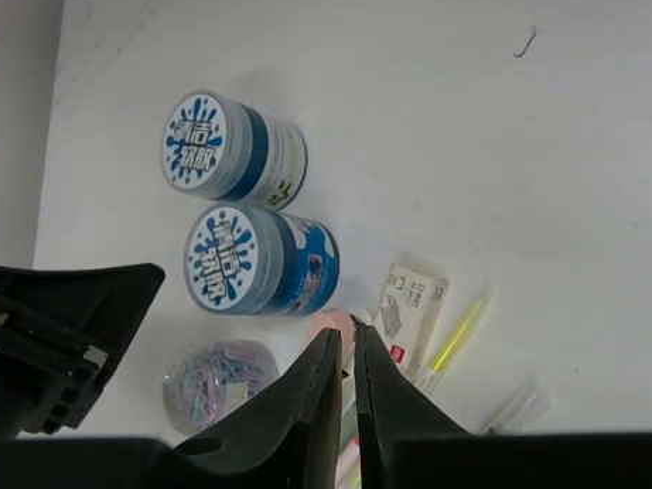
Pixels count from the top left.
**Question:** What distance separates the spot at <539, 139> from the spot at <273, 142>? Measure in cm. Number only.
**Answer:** 15.9

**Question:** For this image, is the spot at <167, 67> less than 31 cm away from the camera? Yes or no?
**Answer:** No.

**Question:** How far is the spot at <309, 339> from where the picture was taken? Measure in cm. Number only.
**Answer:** 33.7

